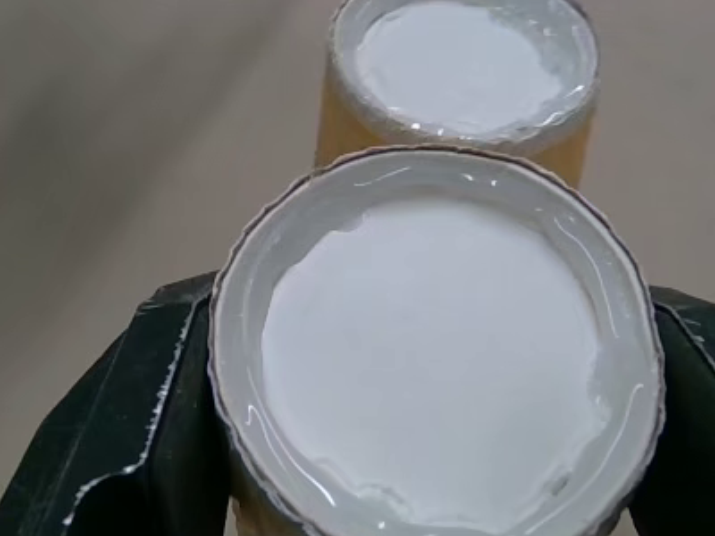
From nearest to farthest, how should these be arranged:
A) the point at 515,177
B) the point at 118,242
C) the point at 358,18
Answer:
the point at 515,177, the point at 358,18, the point at 118,242

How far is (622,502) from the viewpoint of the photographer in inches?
2.61

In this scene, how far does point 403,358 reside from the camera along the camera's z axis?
76 millimetres

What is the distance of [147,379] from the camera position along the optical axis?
0.221ft

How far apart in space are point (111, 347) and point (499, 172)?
4.8cm

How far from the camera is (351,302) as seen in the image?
79mm

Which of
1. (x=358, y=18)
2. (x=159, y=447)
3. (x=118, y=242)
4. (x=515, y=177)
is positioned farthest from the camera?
(x=118, y=242)

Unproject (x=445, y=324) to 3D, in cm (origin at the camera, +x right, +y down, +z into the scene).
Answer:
(1.0, 0.6, 7.8)

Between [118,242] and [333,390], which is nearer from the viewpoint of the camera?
[333,390]

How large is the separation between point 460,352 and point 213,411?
0.03 metres

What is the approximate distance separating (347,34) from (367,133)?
0.02 metres

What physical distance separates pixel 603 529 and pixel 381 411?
2.4cm

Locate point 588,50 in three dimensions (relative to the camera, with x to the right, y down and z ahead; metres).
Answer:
(0.042, -0.040, 0.127)

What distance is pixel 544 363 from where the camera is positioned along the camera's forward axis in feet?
0.24

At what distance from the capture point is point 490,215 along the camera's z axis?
8.5 centimetres

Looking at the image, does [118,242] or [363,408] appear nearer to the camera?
[363,408]

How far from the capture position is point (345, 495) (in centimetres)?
6.7

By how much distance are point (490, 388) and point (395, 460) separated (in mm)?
13

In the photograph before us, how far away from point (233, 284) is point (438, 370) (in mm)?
24

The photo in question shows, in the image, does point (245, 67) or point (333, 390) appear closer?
point (333, 390)

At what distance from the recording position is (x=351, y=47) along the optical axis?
0.13 meters

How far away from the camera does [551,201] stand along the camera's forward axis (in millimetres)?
84

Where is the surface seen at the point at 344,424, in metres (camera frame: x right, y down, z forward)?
(-0.001, 0.016, 0.071)
